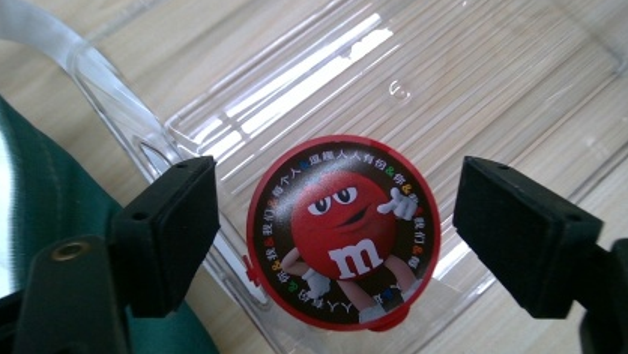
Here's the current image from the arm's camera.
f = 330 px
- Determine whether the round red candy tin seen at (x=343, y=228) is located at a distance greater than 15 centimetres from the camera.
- No.
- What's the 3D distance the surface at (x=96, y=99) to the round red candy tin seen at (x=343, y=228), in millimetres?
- I get 190 millimetres.
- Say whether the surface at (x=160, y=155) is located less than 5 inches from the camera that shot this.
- No.
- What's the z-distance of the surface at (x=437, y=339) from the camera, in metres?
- Depth: 0.176 metres.
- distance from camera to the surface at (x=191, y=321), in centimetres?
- Roughly 16.8 centimetres from the viewpoint.
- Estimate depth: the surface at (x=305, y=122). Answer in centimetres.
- It's about 19.8 centimetres away.
